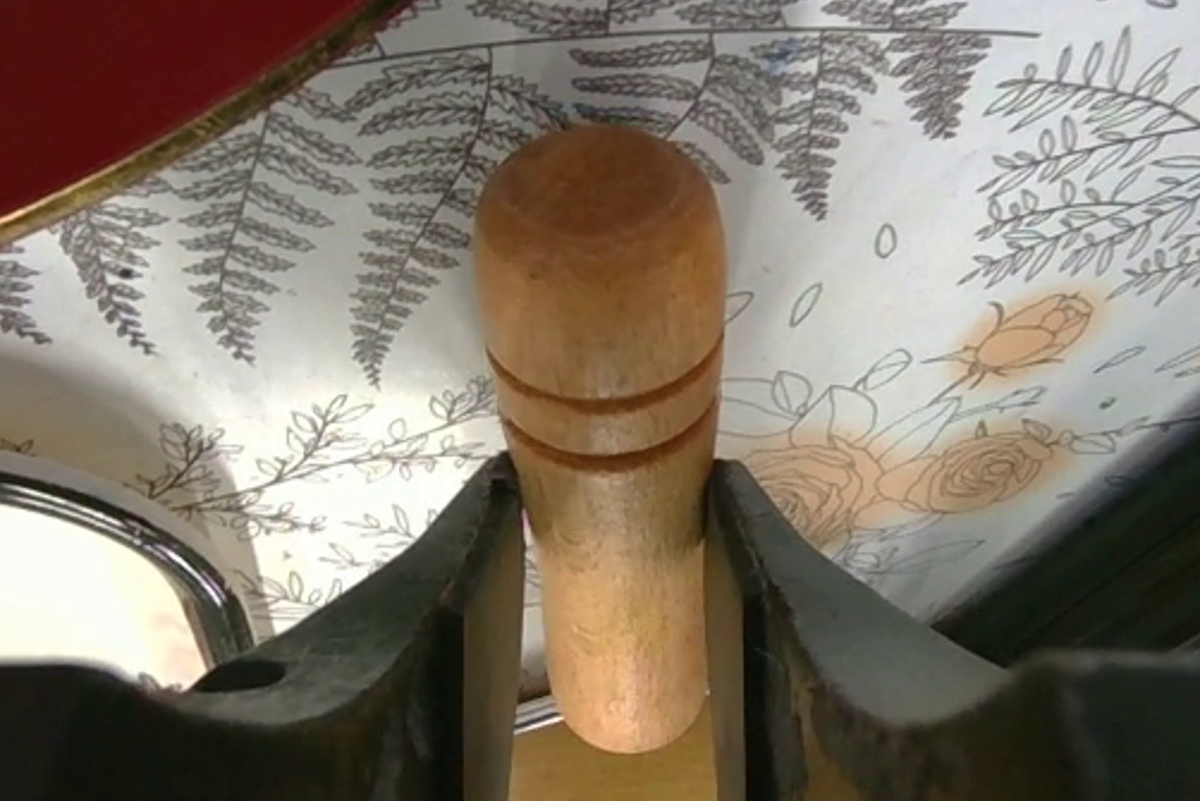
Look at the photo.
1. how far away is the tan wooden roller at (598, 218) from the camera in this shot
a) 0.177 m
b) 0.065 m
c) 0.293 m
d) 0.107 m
d) 0.107 m
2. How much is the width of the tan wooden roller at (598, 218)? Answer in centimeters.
2.6 cm
